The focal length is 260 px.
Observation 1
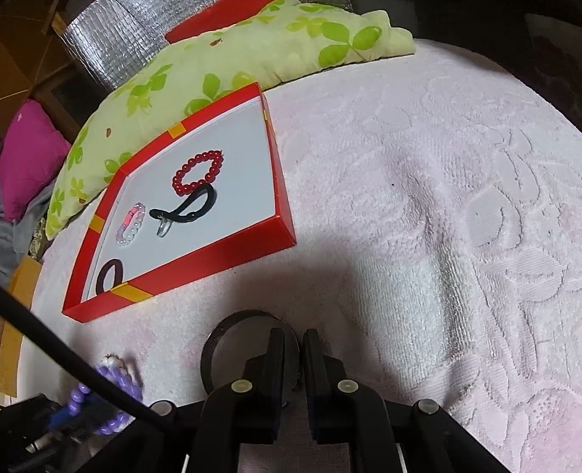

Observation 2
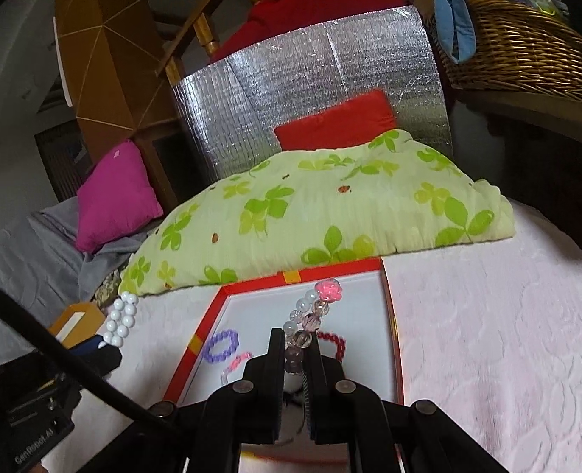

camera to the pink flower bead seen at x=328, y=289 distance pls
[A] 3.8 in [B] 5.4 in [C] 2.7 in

[B]

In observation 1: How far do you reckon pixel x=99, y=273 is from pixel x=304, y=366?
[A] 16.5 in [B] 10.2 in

[B]

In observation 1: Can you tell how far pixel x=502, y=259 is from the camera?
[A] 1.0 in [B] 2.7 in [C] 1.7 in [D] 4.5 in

[D]

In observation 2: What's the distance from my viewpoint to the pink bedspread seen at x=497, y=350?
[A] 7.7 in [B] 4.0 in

[A]

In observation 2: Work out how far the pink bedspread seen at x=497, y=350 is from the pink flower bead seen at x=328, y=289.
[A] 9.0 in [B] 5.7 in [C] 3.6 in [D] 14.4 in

[A]

